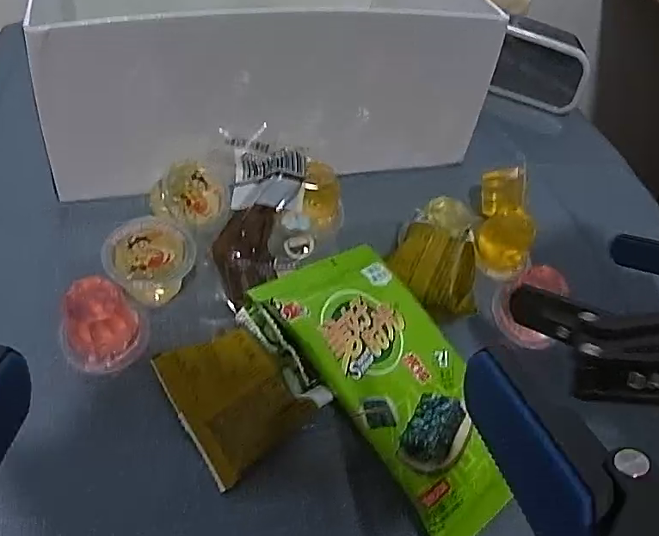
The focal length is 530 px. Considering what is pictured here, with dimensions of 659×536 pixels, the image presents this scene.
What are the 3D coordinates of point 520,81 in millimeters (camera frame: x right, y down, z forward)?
(182, -165, 446)

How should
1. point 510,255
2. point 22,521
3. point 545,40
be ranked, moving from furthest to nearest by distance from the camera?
point 545,40
point 510,255
point 22,521

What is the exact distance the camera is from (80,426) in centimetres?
21.4

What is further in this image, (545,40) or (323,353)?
(545,40)

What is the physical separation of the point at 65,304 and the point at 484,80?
0.935 feet

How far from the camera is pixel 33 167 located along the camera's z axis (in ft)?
1.017

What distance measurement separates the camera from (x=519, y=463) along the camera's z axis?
0.092m

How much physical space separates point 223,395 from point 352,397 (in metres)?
0.055

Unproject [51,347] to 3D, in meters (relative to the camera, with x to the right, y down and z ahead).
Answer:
(-0.136, 0.043, 0.235)

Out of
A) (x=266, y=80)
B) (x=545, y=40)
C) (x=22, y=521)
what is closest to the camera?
(x=22, y=521)

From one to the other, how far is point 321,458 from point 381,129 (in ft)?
0.671

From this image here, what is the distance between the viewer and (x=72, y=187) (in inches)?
11.34

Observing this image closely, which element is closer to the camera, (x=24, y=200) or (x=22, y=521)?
(x=22, y=521)

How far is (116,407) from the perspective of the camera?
8.82 inches

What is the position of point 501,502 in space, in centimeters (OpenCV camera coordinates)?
(7.8, 10.5, 21.1)

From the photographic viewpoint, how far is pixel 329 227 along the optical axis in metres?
0.320

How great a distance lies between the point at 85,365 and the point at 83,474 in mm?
56

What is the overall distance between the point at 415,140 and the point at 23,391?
302mm

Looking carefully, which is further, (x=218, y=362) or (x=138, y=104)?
(x=138, y=104)

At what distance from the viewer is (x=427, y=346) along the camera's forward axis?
0.248m

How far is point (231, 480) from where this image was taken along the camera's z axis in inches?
8.30

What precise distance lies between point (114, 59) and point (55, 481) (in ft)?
0.672

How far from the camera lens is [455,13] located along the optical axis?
0.916ft
